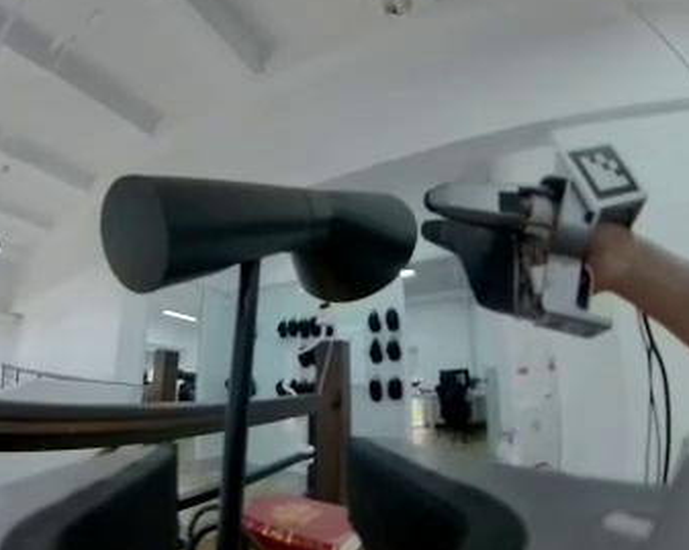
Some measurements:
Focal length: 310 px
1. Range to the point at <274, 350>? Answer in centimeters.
428.3 centimeters.
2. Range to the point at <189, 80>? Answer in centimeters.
304.4 centimeters.
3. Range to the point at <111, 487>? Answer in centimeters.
4.6 centimeters.
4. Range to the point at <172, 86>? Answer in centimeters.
305.2 centimeters.
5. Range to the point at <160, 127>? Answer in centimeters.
351.3 centimeters.
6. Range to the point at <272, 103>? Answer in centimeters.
290.4 centimeters.
